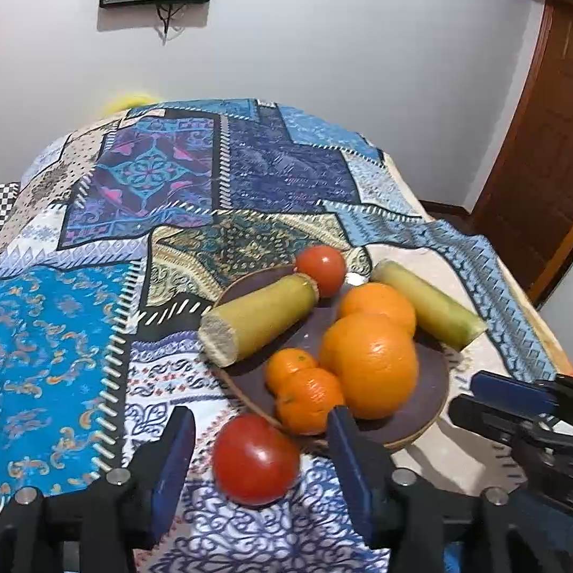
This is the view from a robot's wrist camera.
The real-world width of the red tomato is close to 46 mm.
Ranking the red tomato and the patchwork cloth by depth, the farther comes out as the red tomato.
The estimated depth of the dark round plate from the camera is 197 mm.
